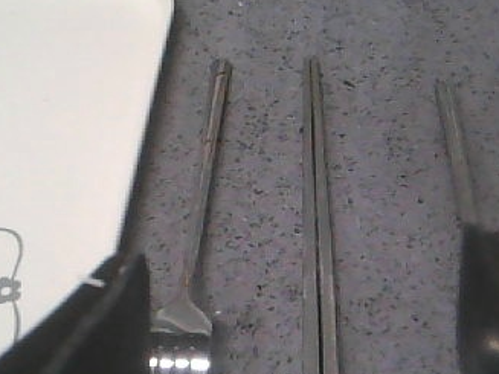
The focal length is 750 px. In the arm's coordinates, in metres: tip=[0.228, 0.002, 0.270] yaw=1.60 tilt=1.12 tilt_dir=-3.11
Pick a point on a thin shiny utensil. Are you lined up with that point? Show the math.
Thin shiny utensil: pixel (321, 348)
Going straight down, the gripper lands: below the picture
Error right in the picture ~ 0.002 m
Error up in the picture ~ 0.068 m
Picture right, in the arm's axes = (cos(yaw), sin(yaw)) = (cos(1.60), sin(1.60)) = (-0.029, 1.000)
Picture up, in the arm's axes = (-sin(yaw), cos(yaw)) = (-1.000, -0.029)
Move = error right * picture right + error up * picture up = 0.002 * (-0.029, 1.000) + 0.068 * (-1.000, -0.029) = (-0.068, 0.000) m
Target = tip + move = (0.228, 0.002) + (-0.068, 0.000) = (0.160, 0.002) m
Length of the move = sqrt((-0.068)**2 + 0.000**2) = 0.068 m
Lined up (within 0.02 m)? 0.068 >= 0.02, so no
